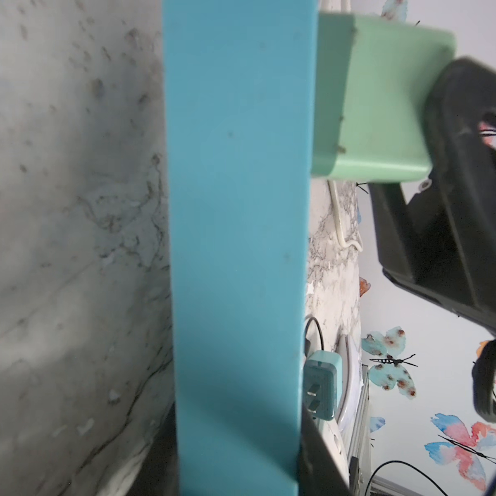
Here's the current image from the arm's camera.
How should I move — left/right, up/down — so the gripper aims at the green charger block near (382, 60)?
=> right by 1.5 in, up by 3.8 in
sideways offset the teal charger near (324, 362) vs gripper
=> right by 3.3 in
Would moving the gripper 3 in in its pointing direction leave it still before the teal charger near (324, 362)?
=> yes
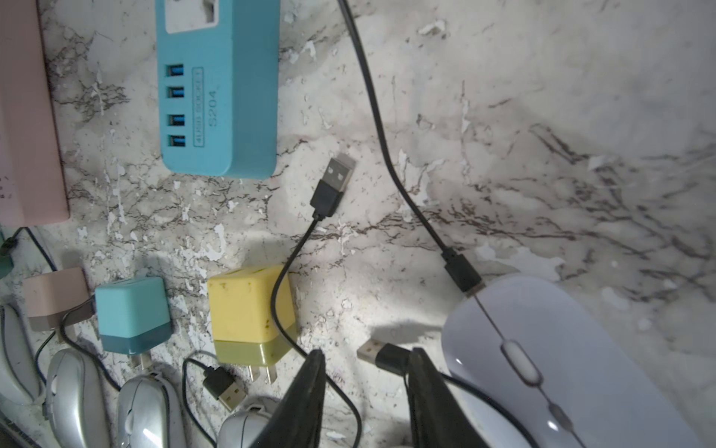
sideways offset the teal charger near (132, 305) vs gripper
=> left by 6.0 in
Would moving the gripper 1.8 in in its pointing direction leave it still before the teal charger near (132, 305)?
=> yes
